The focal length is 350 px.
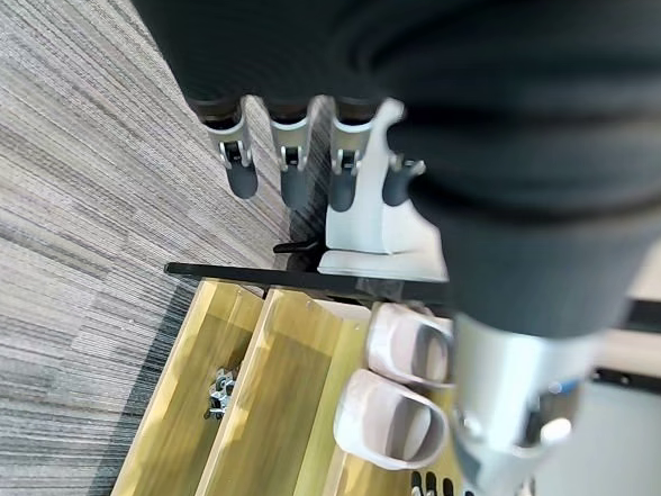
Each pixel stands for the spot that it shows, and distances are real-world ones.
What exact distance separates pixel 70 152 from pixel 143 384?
0.415 meters

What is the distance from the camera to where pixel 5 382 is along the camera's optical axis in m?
0.499

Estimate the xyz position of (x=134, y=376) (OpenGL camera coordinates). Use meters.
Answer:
(-0.358, -0.235, -0.636)

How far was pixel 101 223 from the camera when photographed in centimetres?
59.3

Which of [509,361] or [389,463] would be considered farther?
[389,463]

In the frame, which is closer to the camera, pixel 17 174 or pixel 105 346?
pixel 17 174

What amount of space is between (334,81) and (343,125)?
0.070 meters

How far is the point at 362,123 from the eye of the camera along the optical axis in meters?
0.133

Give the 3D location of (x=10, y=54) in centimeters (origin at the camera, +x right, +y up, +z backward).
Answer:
(-44.1, 26.6, -50.0)

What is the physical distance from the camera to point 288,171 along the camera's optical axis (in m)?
0.179

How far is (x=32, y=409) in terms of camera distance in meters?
0.523

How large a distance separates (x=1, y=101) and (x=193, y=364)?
474mm

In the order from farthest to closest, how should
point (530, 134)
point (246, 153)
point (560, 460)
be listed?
point (560, 460), point (246, 153), point (530, 134)

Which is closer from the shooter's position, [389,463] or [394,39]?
[394,39]

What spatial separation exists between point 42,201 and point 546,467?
0.805 meters

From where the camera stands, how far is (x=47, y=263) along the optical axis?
538 mm

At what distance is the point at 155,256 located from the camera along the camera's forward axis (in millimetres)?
664

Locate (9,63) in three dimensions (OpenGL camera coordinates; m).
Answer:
(-0.442, 0.254, -0.500)

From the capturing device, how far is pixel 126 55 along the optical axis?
0.616 meters

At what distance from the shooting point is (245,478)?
48.7 cm

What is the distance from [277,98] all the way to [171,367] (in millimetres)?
623

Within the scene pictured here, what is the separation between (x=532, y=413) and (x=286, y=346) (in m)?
0.511

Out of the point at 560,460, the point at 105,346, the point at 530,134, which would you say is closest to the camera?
the point at 530,134
